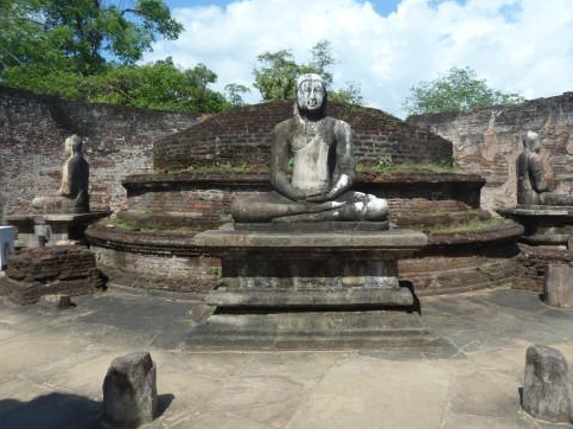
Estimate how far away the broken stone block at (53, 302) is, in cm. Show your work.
Edges: (38, 304), (71, 301)
True size ≈ 38.2 cm
Apparent size = √((71 − 38)² + (304 − 301)²) = 33 px
Focal length ≈ 410 px
Depth = focal length × true size ÷ apparent size = 410 × 38.2 ÷ 33 = 474.6 cm
